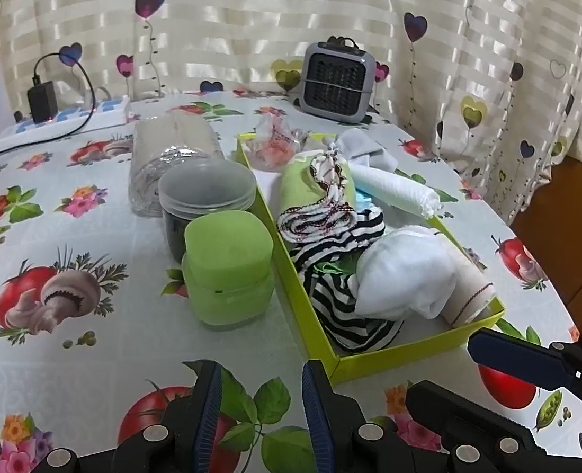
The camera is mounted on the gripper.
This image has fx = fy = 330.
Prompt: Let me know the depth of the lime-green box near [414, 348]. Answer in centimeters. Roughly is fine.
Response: 18cm

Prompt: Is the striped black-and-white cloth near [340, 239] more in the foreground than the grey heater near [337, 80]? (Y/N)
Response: Y

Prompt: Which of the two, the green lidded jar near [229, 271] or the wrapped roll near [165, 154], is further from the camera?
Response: the wrapped roll

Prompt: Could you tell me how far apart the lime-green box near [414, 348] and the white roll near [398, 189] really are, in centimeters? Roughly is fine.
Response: 14cm

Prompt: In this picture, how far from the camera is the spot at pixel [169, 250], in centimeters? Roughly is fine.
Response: 25cm

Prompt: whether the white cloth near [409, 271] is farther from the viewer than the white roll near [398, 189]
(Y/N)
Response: N

